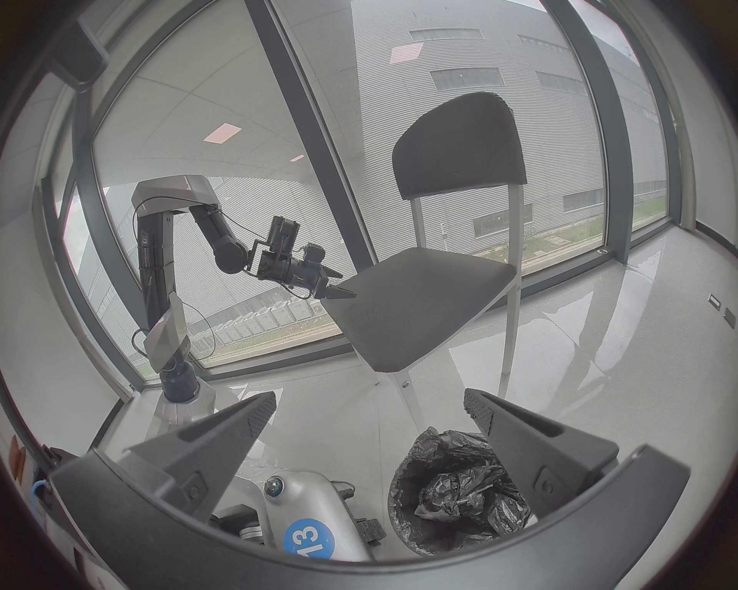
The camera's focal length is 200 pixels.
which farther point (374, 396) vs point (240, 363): point (240, 363)
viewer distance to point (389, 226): 77.3 cm
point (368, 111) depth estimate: 56.6 cm
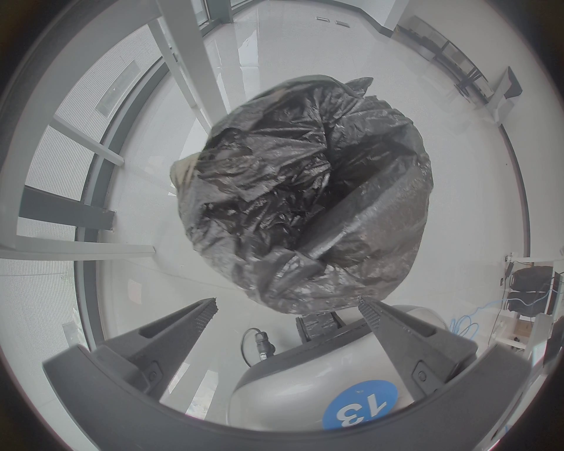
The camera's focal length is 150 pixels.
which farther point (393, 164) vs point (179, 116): point (179, 116)
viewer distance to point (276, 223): 16.8 cm
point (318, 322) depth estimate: 23.9 cm
